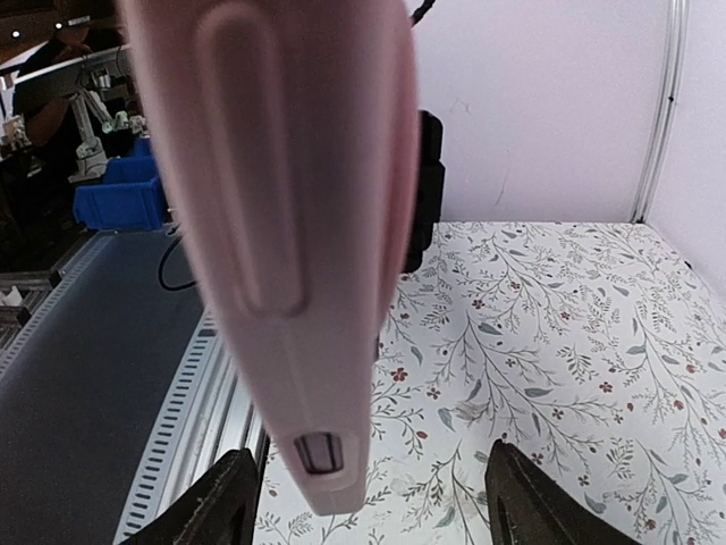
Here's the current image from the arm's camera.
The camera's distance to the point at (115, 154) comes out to 109.1 centimetres.
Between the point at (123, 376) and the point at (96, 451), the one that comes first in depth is the point at (96, 451).
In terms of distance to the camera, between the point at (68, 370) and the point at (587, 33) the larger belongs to the point at (587, 33).
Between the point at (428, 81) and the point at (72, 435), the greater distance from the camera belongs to the point at (428, 81).
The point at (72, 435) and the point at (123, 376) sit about 10.8 centimetres from each other.
